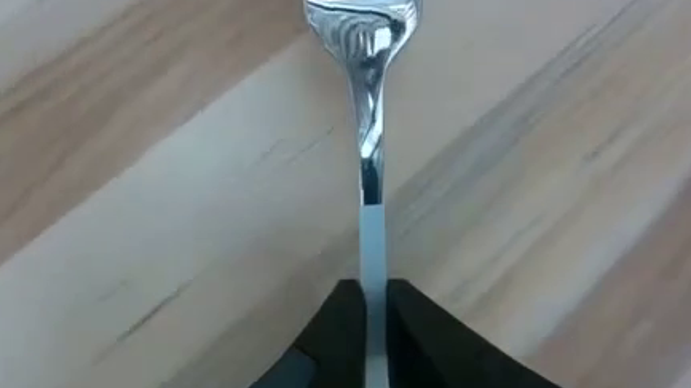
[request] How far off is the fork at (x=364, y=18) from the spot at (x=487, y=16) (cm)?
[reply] 4.5
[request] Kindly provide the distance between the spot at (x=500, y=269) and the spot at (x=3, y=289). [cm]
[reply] 11.8
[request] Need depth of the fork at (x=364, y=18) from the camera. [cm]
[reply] 10.9
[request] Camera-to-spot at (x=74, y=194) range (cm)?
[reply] 11.7
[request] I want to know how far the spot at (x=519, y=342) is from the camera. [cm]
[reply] 13.2
